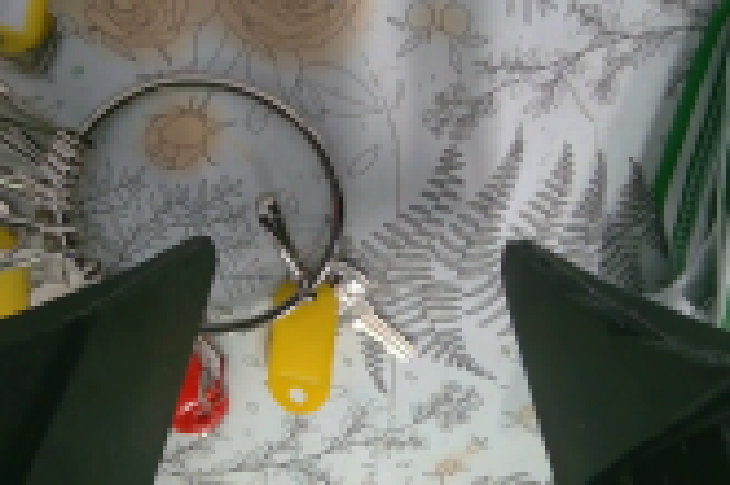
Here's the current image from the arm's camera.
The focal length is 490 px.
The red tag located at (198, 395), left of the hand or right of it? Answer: Left.
